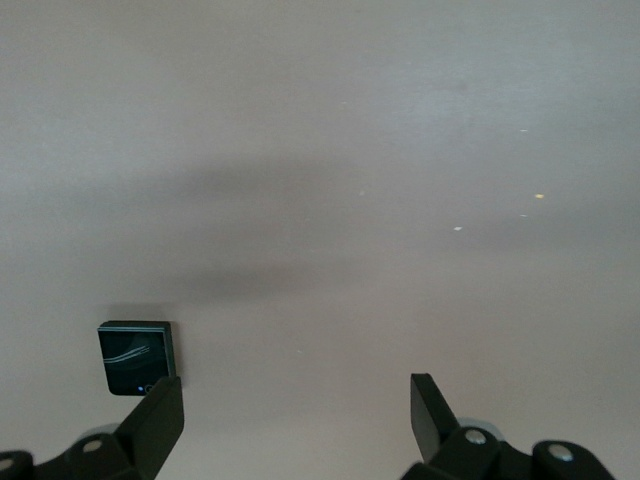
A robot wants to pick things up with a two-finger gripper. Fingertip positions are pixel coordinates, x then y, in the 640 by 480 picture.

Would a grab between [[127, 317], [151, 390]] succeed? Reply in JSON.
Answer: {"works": true}

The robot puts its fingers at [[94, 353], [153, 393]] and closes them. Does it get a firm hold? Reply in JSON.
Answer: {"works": true}

